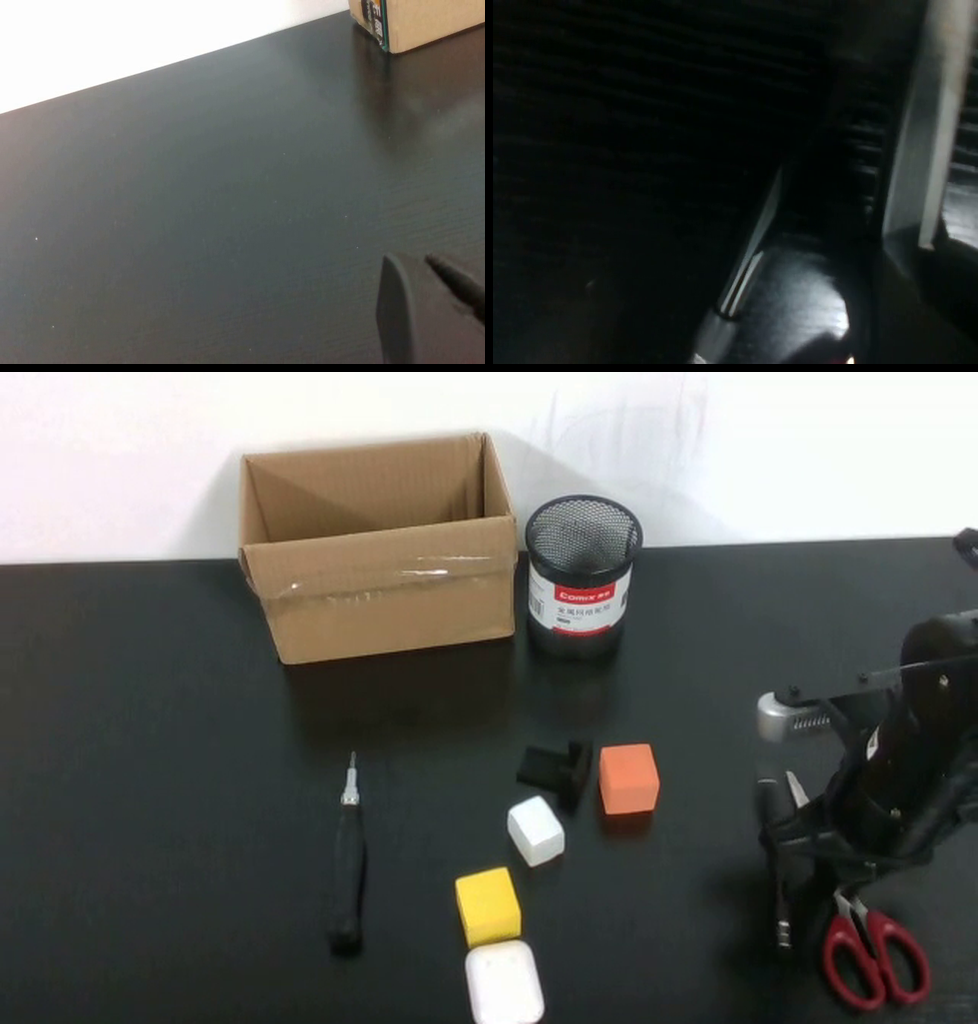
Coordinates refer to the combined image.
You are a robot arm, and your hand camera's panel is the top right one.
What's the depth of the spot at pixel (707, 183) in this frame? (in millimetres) 135 mm
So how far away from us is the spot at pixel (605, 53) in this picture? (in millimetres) 123 mm
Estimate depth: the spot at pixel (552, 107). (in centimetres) 12.8 cm
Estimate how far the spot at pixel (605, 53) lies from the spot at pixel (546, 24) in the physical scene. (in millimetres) 16 mm
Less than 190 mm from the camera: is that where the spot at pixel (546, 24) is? yes
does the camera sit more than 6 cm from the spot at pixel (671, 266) yes
